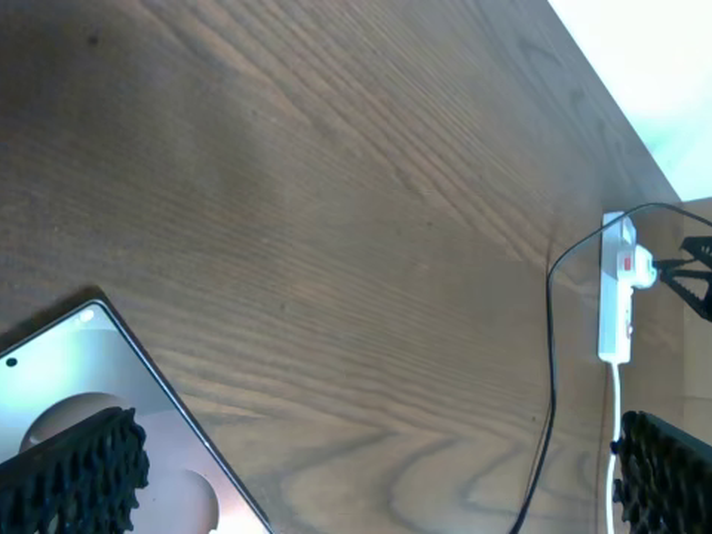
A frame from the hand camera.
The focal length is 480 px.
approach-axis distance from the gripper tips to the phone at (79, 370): 8.9 centimetres
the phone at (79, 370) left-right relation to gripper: left
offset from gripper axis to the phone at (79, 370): left: 13.0 centimetres and down: 5.4 centimetres
